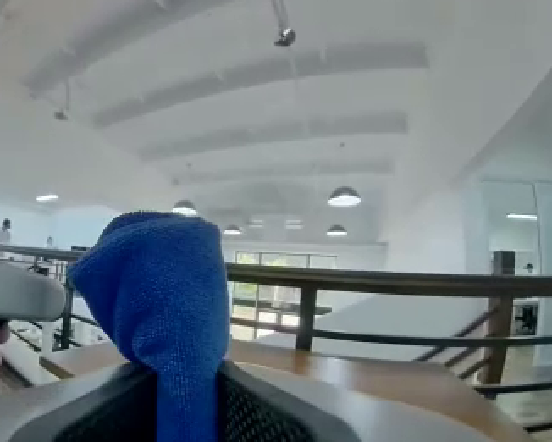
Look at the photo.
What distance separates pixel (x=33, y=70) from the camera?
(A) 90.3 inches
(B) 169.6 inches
(A)
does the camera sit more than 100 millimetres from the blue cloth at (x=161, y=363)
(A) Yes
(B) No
(B)
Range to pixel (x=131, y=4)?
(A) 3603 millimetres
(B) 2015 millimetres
(B)
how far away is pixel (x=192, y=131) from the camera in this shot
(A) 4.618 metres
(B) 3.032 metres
(A)
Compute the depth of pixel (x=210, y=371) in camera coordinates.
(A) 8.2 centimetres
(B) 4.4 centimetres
(A)
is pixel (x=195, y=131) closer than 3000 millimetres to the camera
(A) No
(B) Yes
(A)
